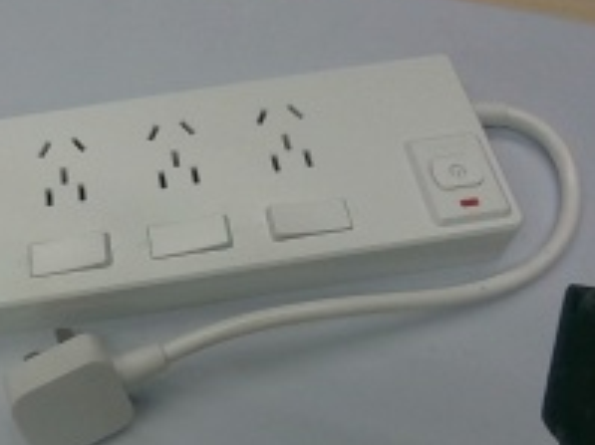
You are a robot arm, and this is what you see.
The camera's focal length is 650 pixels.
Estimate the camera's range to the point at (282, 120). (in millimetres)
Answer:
267
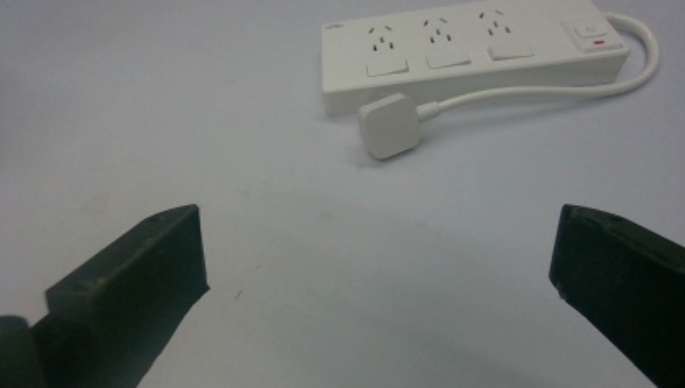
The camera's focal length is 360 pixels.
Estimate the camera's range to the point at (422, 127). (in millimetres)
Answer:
257
